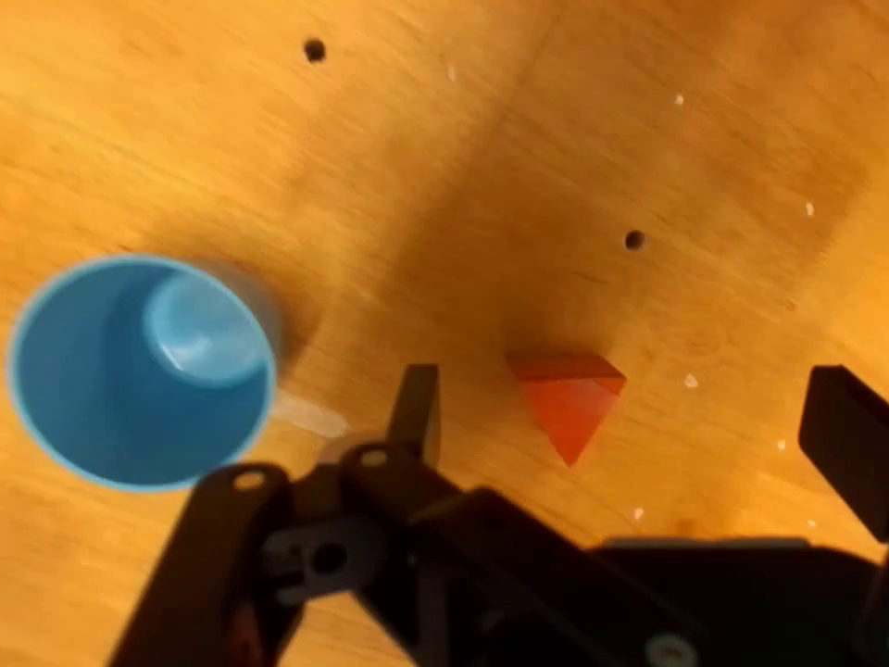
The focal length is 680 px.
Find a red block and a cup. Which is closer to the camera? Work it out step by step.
Red block: pixel (571, 408), depth ≈ 27.5 cm
Cup: pixel (118, 408), depth ≈ 23.3 cm
Comparison: 23.3 < 27.5
Closer: cup
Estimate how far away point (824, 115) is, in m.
0.32
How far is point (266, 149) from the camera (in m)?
0.28
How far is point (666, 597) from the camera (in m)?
0.08
